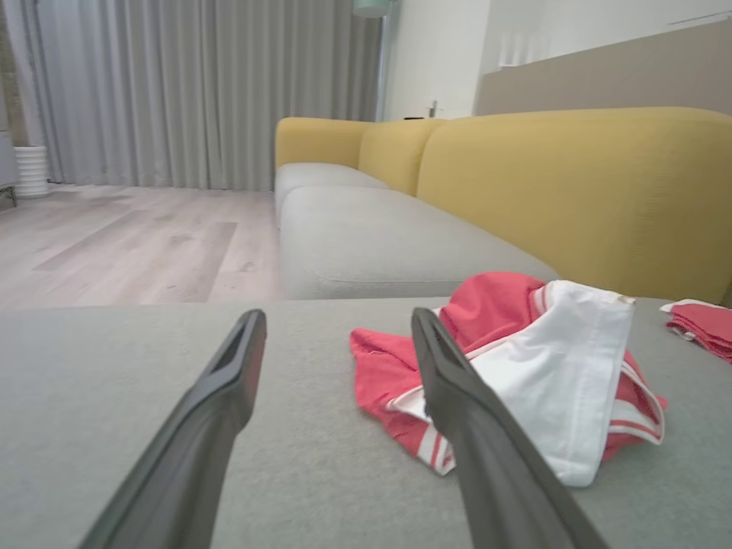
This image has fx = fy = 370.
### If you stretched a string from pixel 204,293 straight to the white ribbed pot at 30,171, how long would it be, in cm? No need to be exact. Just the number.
223

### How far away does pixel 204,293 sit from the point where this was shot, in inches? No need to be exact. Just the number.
51

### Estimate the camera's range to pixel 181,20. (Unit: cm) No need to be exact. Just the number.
297

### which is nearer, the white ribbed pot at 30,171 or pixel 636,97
pixel 636,97

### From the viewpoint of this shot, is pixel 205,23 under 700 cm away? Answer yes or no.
Yes.

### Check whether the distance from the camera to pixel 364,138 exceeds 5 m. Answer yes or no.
No.

